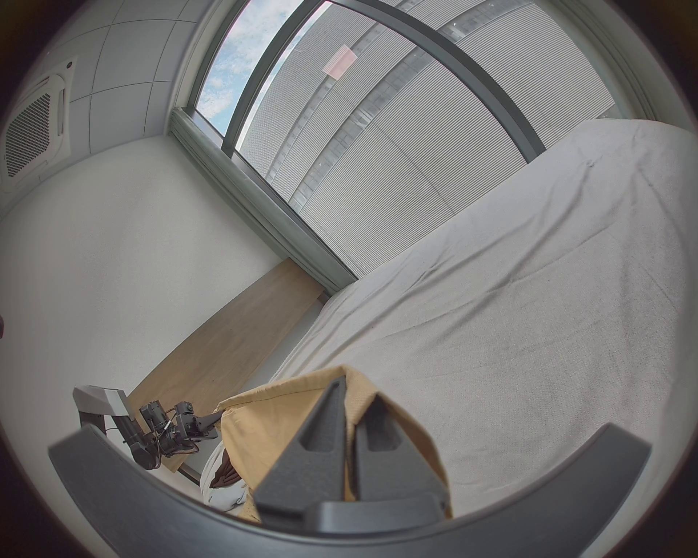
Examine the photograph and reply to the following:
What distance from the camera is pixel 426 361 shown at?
315 mm

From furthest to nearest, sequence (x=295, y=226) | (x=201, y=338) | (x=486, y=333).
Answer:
(x=295, y=226) → (x=201, y=338) → (x=486, y=333)

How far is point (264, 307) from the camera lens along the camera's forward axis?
113.6 cm

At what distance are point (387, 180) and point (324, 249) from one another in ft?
2.077

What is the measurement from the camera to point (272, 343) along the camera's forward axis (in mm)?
1048

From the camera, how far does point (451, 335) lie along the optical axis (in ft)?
1.037

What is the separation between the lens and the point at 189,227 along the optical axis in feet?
3.552

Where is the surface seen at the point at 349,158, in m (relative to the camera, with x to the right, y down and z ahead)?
(0.009, -0.730, 1.022)

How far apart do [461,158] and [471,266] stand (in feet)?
2.449

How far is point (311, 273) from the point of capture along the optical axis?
1.429 metres

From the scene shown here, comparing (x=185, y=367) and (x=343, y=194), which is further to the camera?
(x=343, y=194)

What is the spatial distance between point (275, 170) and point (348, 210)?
674 mm

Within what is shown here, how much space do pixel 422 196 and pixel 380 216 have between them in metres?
0.281

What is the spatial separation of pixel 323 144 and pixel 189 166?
4.428 ft

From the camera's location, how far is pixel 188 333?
0.827 m

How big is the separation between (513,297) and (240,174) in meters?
1.646

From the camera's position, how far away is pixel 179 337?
2.579 feet

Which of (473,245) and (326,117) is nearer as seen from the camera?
(473,245)

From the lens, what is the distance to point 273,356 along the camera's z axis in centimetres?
104.1

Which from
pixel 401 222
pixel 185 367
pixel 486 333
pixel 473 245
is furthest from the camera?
pixel 401 222

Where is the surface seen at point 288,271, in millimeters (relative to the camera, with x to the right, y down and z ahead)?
(-447, -61, 1386)

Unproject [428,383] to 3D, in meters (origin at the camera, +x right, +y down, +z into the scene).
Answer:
(0.133, 0.170, 0.272)

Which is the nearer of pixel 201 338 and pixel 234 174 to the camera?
pixel 201 338
